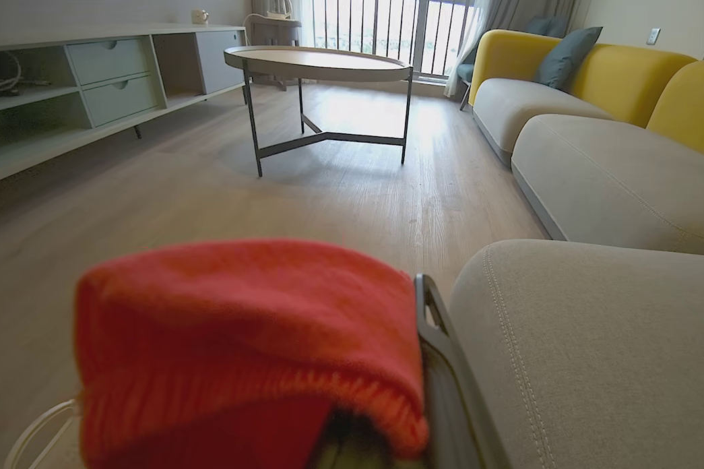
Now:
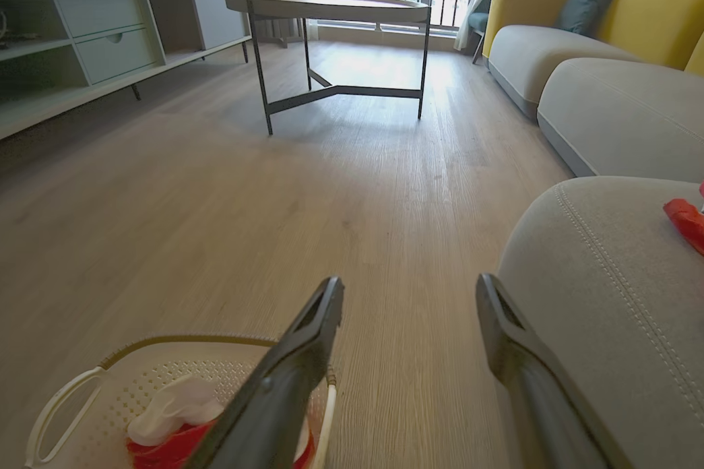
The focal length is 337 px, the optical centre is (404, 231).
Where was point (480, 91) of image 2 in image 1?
[463, 137]
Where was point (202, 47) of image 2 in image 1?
[203, 91]
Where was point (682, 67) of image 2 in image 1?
[644, 125]
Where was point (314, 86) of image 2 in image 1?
[306, 131]
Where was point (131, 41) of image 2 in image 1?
[135, 87]
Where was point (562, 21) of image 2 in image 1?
[540, 76]
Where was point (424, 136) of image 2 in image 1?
[404, 180]
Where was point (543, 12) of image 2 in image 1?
[524, 66]
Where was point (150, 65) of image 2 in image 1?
[152, 109]
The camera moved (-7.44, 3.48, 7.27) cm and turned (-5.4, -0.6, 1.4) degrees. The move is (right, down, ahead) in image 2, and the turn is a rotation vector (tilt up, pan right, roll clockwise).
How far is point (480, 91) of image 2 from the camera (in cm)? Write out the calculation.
Same point in image 1: (463, 137)
Lens distortion: small
Without the rotation = (463, 137) rotated by (5.4, 0.6, -1.4) degrees = (466, 100)
Shift in x = 466 - 480 = -14 px
Pixels from centre = 466 - 404 = 62 px
Depth = (focal length * move right - pixels from centre * move ahead) / shift = (337 * (-7.44) - 62 * 7.27) / (-14) = (-2507.28 - 450.74) / (-14) = -2958.02 / (-14) = 211.3 cm
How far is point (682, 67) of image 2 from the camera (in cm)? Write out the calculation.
Same point in image 1: (644, 125)
Lens distortion: too large to triangulate
Depth by eye ≈ 142.0 cm
